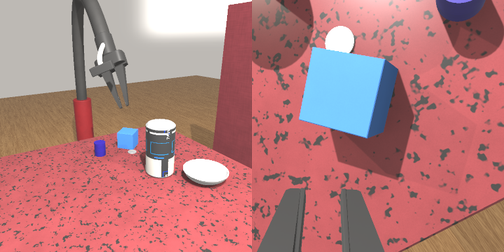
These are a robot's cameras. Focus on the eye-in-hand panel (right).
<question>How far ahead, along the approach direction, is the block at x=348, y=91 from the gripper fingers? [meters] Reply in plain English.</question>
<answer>In the pointing direction, the distance still to close between the jaws and the block at x=348, y=91 is 0.073 meters.</answer>
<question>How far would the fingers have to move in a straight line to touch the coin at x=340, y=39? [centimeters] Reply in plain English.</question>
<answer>The gap between the jaw tips and the coin at x=340, y=39 is about 14.0 centimeters.</answer>
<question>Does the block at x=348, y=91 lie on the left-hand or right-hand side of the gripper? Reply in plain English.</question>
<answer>The block at x=348, y=91 lies to the gripper's right.</answer>
